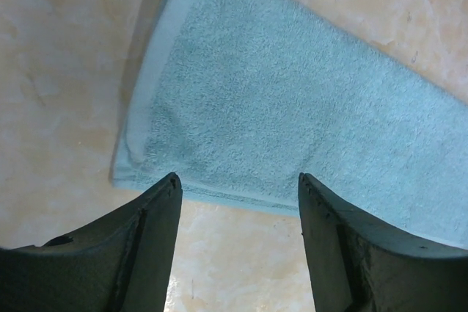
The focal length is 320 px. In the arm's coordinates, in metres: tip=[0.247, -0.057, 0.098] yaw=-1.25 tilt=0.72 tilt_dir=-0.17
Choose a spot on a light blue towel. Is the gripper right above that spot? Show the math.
Light blue towel: pixel (271, 100)
Spot straight below the gripper: (193, 139)
Error right in the picture ≈ 0.061 m
Error up in the picture ≈ 0.025 m
Picture right, in the arm's axes = (cos(yaw), sin(yaw)) = (cos(-1.25), sin(-1.25)) = (0.315, -0.949)
Picture up, in the arm's axes = (-sin(yaw), cos(yaw)) = (0.949, 0.315)
Move = error right × picture right + error up × picture up = 0.061 × (0.315, -0.949) + 0.025 × (0.949, 0.315) = (0.043, -0.050) m
Target = tip + move = (0.247, -0.057) + (0.043, -0.050) = (0.290, -0.107) m
Length of the move = √(0.043² + (-0.050)²) = 0.066 m
Lined up (within 0.02 m)? 0.066 ≥ 0.02, so no
